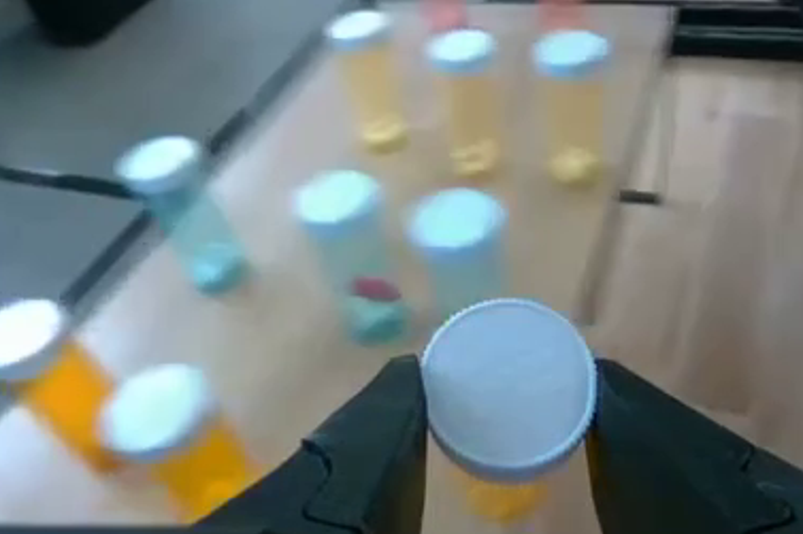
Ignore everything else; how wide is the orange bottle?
2.5 cm
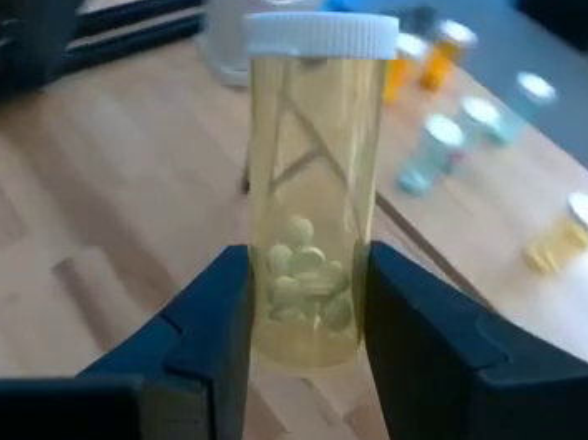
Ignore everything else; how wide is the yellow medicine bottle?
2.3 cm
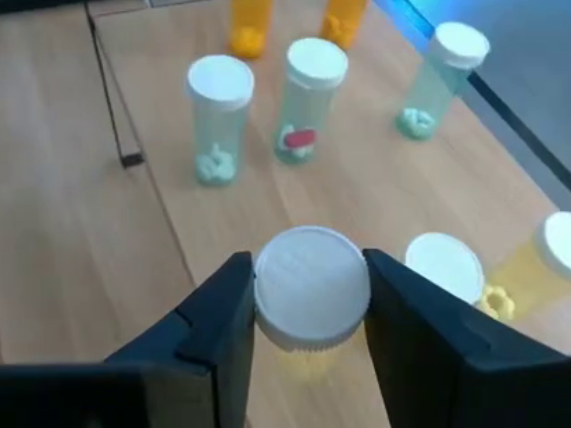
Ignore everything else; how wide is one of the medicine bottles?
2.2 cm
